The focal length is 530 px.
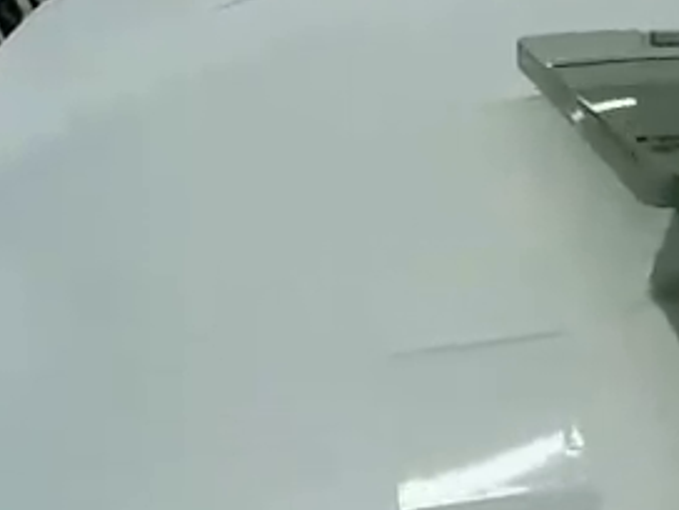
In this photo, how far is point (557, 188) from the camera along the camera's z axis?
0.622ft

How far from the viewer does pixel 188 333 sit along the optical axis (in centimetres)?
18.5

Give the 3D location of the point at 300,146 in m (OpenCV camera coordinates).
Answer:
(-0.020, -0.050, 0.241)

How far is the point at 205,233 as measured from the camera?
0.217m

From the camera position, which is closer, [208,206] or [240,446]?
[240,446]

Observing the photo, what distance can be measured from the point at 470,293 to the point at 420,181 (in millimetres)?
59

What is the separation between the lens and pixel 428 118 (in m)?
0.235

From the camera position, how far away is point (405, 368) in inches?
6.05

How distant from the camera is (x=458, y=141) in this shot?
219 mm

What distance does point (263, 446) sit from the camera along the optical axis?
14.9 centimetres

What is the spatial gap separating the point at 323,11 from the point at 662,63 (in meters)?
0.238

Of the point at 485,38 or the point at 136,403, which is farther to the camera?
the point at 485,38

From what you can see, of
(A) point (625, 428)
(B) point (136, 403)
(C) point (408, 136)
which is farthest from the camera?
(C) point (408, 136)

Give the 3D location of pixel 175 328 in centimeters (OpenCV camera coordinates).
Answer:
(-6.1, 2.4, 18.8)

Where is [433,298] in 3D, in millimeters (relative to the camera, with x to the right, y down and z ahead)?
(30, 14, 168)

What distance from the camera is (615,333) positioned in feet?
0.471

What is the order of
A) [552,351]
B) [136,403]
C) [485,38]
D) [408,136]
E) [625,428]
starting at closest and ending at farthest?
1. [625,428]
2. [552,351]
3. [136,403]
4. [408,136]
5. [485,38]

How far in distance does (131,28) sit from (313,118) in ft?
1.093

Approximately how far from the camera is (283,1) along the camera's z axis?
0.391 meters

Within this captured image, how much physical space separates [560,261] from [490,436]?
0.222 ft

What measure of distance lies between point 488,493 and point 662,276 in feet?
0.282

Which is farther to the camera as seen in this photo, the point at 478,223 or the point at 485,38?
the point at 485,38

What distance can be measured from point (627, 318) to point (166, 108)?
281 millimetres
